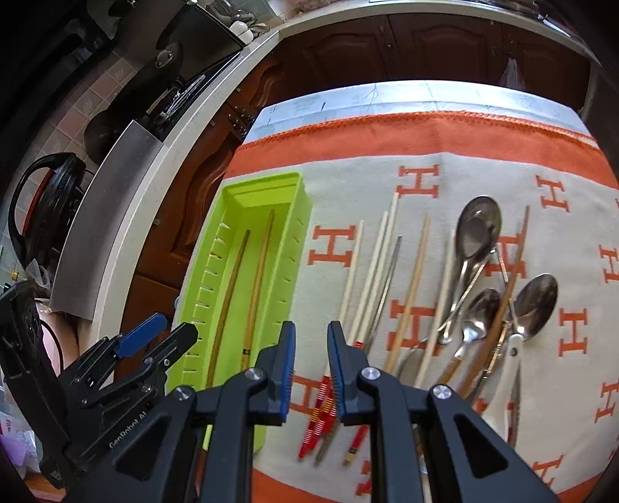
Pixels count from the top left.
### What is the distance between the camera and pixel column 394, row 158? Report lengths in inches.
9.6in

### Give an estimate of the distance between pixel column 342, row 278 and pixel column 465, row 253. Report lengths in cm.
11.7cm

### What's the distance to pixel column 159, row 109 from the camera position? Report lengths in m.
0.479m

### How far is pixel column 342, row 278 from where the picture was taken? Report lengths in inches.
8.8in

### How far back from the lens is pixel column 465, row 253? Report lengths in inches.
6.9in

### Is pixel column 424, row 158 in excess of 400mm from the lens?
no

